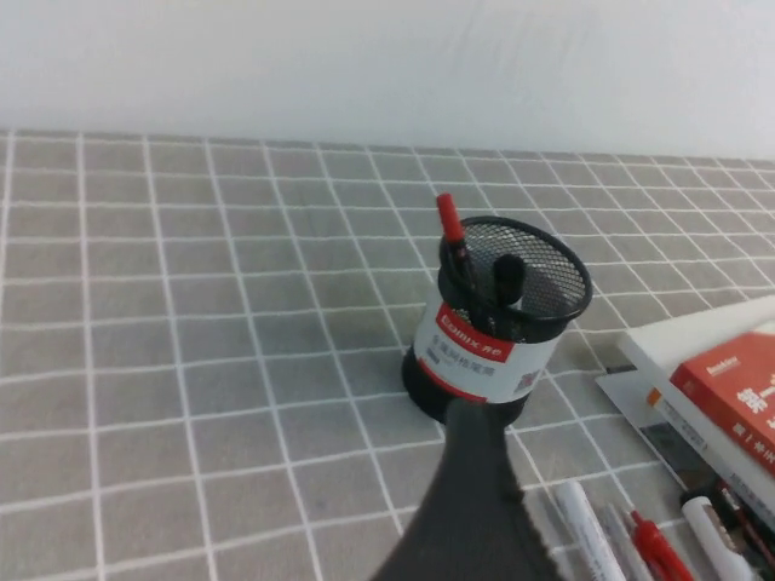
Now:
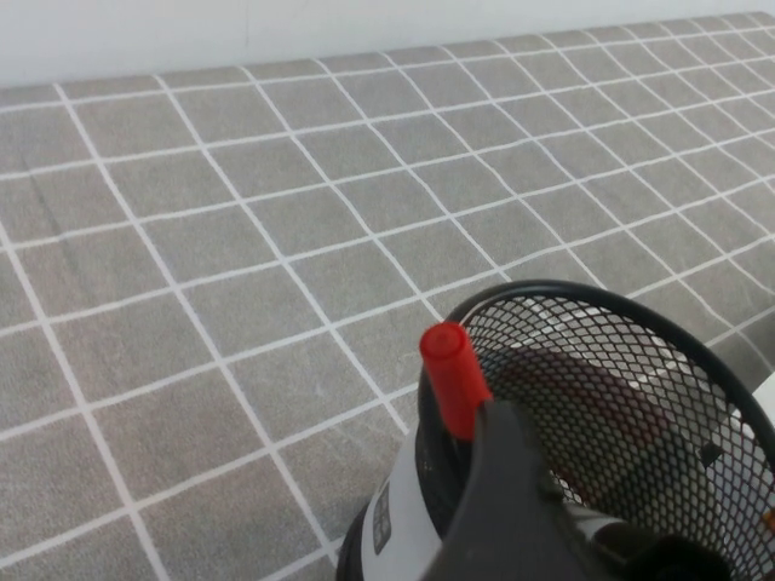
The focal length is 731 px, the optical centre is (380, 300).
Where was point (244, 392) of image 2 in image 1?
[376, 283]
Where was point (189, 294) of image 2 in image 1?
[359, 241]
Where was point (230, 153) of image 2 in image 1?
[394, 186]
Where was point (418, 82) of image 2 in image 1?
[515, 169]
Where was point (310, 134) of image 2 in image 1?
[441, 185]
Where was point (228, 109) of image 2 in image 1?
[398, 166]
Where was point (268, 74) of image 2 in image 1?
[424, 152]
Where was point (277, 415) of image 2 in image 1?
[390, 296]
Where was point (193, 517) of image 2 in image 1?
[344, 320]
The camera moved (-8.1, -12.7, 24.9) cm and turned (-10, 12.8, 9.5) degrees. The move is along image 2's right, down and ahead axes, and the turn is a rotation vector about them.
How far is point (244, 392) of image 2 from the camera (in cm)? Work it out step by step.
In image 1: (376, 283)
Lens distortion: small
With the camera's turn undone = (376, 283) rotated by (10, -12.8, -9.5) degrees = (194, 166)
Parallax in y = 166 − 392 = -226 px
Pixels from centre = 166 − 300 = -134 px
Depth = (focal length × move down − pixels from centre × move ahead) / parallax = (731 × (-12.7) − (-134) × 24.9) / (-226) = (-9283.7 − (-3336.6)) / (-226) = -5947.1 / (-226) = 26.3 cm
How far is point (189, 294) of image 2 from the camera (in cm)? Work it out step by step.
In image 1: (359, 241)
Lens distortion: small
With the camera's turn undone = (359, 241) rotated by (10, -12.8, -9.5) degrees = (167, 124)
Parallax in y = 124 − 294 = -170 px
Pixels from centre = 124 − 300 = -176 px
Depth = (focal length × move down − pixels from centre × move ahead) / parallax = (731 × (-12.7) − (-176) × 24.9) / (-170) = (-9283.7 − (-4382.4)) / (-170) = -4901.3 / (-170) = 28.8 cm
